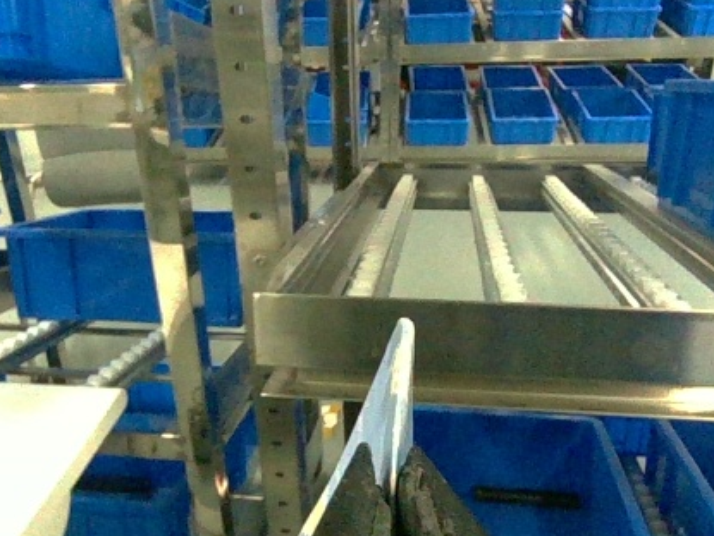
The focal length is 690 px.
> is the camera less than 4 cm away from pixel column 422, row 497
no
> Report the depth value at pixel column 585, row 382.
59.6 cm
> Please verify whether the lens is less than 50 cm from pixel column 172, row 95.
no
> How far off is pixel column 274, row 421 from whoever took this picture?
81.3 cm
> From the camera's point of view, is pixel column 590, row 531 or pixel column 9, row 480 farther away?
pixel column 590, row 531
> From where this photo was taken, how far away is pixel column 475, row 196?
123.6 cm
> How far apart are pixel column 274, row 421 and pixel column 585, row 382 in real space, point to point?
37.6 cm
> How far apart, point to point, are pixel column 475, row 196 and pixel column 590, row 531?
59.6 cm
